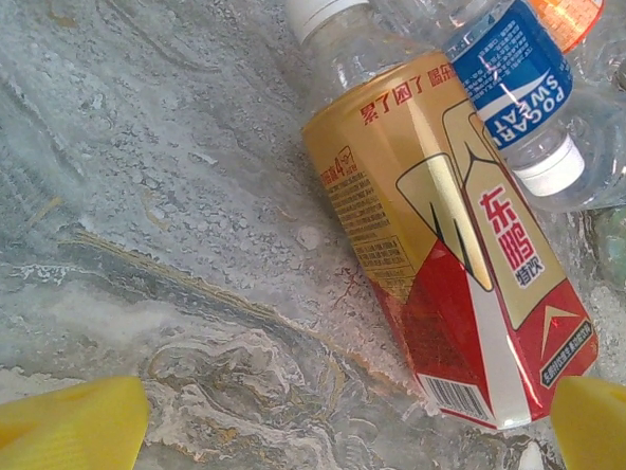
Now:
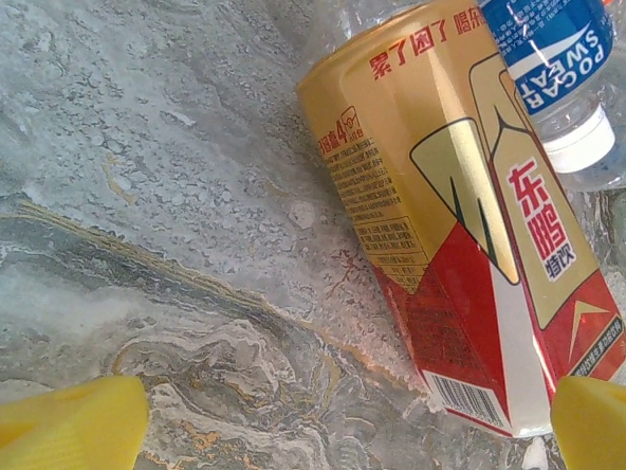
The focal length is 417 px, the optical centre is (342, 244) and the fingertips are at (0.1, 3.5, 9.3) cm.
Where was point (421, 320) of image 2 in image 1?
[413, 327]
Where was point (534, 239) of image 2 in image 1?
[505, 253]
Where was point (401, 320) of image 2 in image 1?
[397, 329]
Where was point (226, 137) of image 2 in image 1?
[243, 173]
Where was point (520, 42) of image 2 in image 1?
[491, 87]
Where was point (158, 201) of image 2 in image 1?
[186, 228]
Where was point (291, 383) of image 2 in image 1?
[300, 386]
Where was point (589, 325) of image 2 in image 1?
[559, 327]
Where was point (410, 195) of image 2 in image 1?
[397, 218]
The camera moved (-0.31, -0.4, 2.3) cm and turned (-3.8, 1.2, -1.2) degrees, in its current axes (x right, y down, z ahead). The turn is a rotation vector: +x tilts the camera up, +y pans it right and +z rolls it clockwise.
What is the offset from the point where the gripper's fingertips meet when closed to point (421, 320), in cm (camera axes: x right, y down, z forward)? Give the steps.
Same point in image 1: (413, 327)
Lens distortion: small
With the camera's turn undone = (413, 327) rotated by (3.8, -1.2, 1.2) degrees = (402, 300)
Disparity in y = 300 - 320 = -20 px
Pixels from centre = 300 - 244 = 56 px
Depth = (focal length * move down - pixels from centre * move ahead) / disparity = (417 * (-0.4) - 56 * 2.3) / (-20) = (-166.8 - 128.8) / (-20) = -295.6 / (-20) = 14.8 cm
Right of the camera = (x - centre x) * depth / focal length = (421 - 342) * 14.8 / 417 = 2.8 cm
Down from the camera = (y - centre y) * depth / focal length = (320 - 244) * 14.8 / 417 = 2.7 cm
From the fingertips = (right, down, depth) - fingertips = (2.8, 2.7, 14.8) - (0.1, 3.5, 9.3) = (2.7, -0.8, 5.5) cm
If I closed now, would that point be between the fingertips? no
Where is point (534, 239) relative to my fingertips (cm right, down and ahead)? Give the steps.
Same point in image 1: (505, 253)
Lens distortion: small
With the camera's turn undone = (505, 253) rotated by (3.8, -1.2, 1.2) degrees = (495, 229)
Disparity in x = 495 - 534 = -39 px
Pixels from centre = 495 - 342 = 153 px
Depth = (focal length * move right - pixels from centre * move ahead) / disparity = (417 * (-0.31) - 153 * 2.3) / (-39) = (-129.27 - 351.9) / (-39) = -481.17 / (-39) = 12.3 cm
Right of the camera = (x - centre x) * depth / focal length = (534 - 342) * 12.3 / 417 = 5.7 cm
Down from the camera = (y - centre y) * depth / focal length = (239 - 244) * 12.3 / 417 = -0.1 cm
From the fingertips = (right, down, depth) - fingertips = (5.7, -0.1, 12.3) - (0.1, 3.5, 9.3) = (5.6, -3.6, 3.0) cm
If I closed now, would that point be between the fingertips? no
